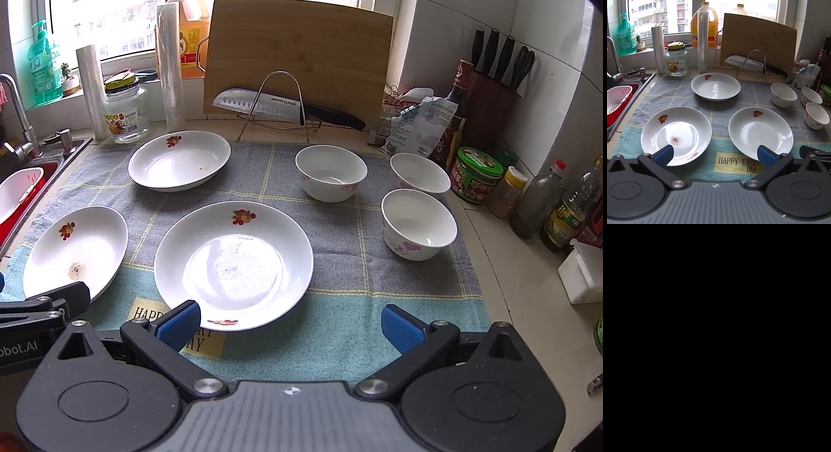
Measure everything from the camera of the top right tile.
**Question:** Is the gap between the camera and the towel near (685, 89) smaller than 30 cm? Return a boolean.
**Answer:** false

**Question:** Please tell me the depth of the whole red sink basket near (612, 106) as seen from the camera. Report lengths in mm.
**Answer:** 477 mm

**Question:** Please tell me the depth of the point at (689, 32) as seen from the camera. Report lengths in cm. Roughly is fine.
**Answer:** 63 cm

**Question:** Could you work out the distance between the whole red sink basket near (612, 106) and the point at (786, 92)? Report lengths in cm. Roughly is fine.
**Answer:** 80 cm

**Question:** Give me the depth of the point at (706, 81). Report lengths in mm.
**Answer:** 510 mm

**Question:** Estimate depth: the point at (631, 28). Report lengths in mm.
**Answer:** 507 mm

